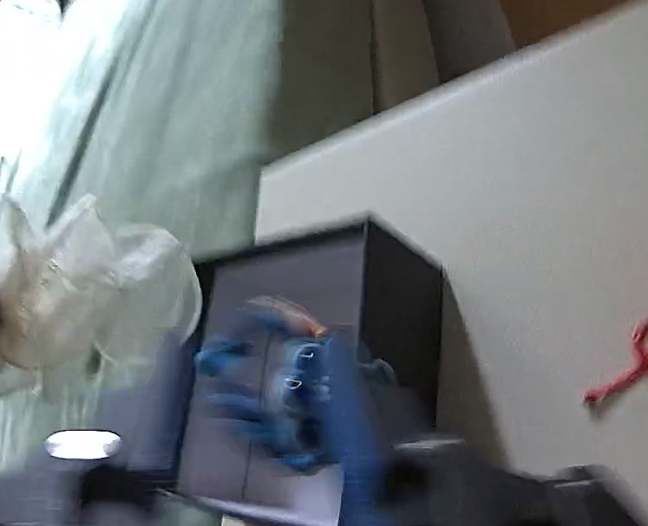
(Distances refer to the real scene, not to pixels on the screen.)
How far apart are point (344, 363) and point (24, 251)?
10.9 centimetres

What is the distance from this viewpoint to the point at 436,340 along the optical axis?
8.56 inches

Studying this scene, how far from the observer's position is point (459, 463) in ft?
0.263

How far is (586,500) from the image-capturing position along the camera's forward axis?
0.071 m

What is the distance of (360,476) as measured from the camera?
83mm

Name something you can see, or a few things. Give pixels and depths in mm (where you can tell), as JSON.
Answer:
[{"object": "white table", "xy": [546, 150], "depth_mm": 215}, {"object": "black box", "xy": [330, 288], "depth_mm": 196}, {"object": "blue bead bracelet", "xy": [286, 375]}]

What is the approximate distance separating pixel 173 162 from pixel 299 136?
112 millimetres

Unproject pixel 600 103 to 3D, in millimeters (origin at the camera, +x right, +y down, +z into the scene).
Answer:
(121, -64, 201)

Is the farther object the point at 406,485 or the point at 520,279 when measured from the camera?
the point at 520,279

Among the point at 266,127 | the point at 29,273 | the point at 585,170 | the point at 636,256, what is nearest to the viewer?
the point at 29,273

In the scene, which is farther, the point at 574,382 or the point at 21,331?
the point at 574,382

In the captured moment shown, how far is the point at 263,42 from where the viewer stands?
42.5 cm

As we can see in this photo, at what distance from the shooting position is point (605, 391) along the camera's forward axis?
167 millimetres

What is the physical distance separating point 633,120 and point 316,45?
340mm

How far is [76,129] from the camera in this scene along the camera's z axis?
0.679 meters

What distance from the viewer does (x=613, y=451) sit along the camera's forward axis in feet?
0.518

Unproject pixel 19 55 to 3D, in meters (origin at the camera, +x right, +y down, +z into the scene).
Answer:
(-0.768, -0.522, 1.131)

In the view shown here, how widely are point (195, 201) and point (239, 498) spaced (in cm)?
24.5
